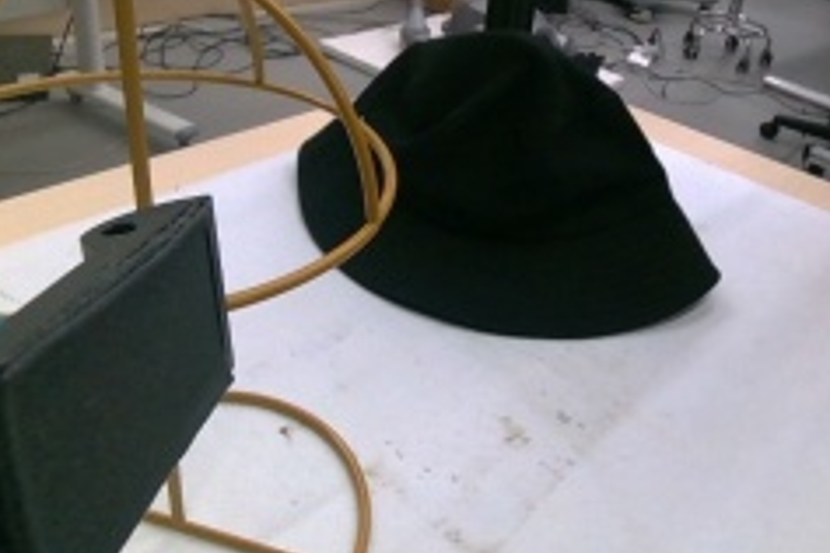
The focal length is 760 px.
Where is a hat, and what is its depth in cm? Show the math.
Pixel: (506, 190)
Edges: (525, 337), (549, 44)
Apparent size = √((549 − 525)² + (337 − 44)²) = 294 px
Actual size ≈ 18.8 cm
Depth = focal length × actual size ÷ apparent size = 760 × 18.8 ÷ 294 = 48.6 cm
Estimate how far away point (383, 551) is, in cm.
32.5
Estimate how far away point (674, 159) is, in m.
0.75
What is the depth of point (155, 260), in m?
0.08
